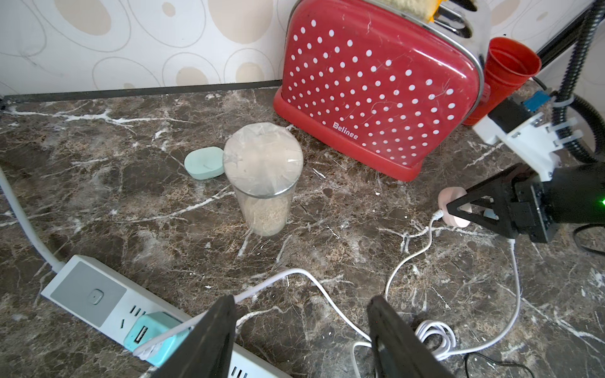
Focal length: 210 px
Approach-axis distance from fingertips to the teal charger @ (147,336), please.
4.8 cm more.
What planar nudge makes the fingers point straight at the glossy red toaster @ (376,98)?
Just 9.8 cm right and 6.2 cm up.
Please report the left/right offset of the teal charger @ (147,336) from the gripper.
13.4 cm left, more or less.
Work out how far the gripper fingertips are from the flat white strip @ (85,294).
Estimated at 27.3 cm.
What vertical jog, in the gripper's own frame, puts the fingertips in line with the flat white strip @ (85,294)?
Move the gripper 11.1 cm down.
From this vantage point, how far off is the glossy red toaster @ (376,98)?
26.9 cm or so.
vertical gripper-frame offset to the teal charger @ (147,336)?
Moving 10.4 cm down aligns it.
